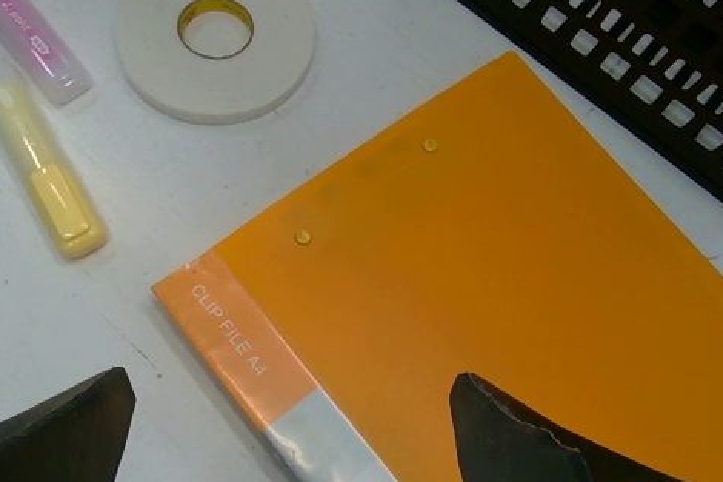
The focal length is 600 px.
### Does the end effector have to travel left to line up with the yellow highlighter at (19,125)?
Yes

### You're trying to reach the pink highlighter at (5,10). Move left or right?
Left

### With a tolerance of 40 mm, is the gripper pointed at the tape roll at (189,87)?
No

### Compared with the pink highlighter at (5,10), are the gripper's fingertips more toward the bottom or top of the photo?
Bottom

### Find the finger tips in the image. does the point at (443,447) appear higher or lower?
Lower

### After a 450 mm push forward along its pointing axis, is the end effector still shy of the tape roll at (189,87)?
No

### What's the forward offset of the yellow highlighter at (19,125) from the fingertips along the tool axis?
187 mm

